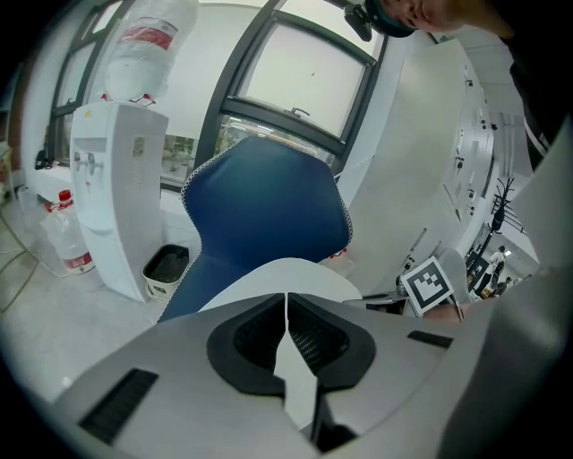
> Of the point at [196, 247] and the cushion @ [269, 206], which has the smaller depth?
Looking at the point at [196, 247] and the cushion @ [269, 206], what sits nearer the lens is the cushion @ [269, 206].
> Work out how much farther the point at [306, 143] lies from the camera than the point at [303, 236] does. Give it in inches. No need to be exact.
The point at [306, 143] is more remote from the camera than the point at [303, 236] by 21 in.
> Compute the norm of the vector from the point at [229, 175] to the cushion @ [269, 206]. Give it in inches. No need to be exact.
The distance of the point at [229, 175] from the cushion @ [269, 206] is about 5 in.
> Which object, the point at [209, 264] or the point at [229, 175], has more distance to the camera?
Looking at the point at [209, 264] and the point at [229, 175], the one further back is the point at [209, 264].
> Distance between the point at [306, 143] and the point at [304, 228] please
Give it in inches. No need to be exact.
The point at [306, 143] and the point at [304, 228] are 33 in apart.
> Measure the straight-line distance from the point at [252, 166] to the point at [303, 236]. Give it in inches. No need to be exact.
The segment joining the point at [252, 166] and the point at [303, 236] has a length of 10 in.
